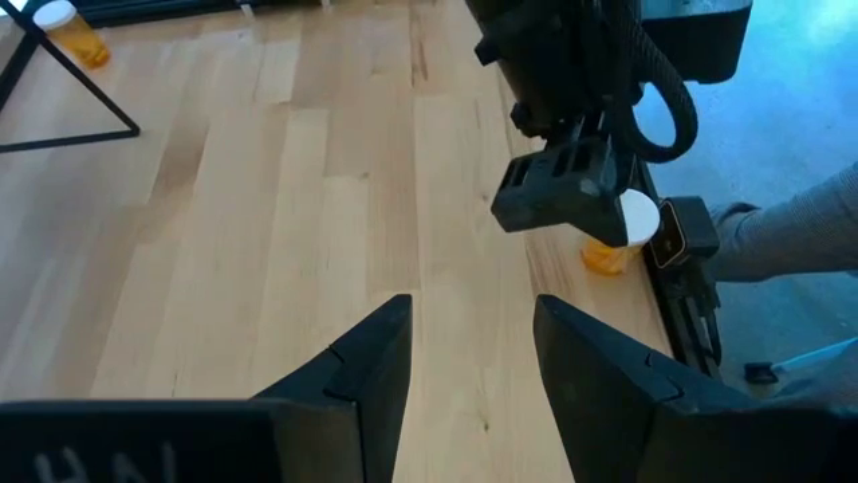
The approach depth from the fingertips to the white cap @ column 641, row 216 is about 8.0 inches.
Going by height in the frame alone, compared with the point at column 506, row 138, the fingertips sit lower.
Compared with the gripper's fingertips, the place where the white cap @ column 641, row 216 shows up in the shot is higher.
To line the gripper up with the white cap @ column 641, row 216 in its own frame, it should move 5.5 inches right and 1.2 inches down.
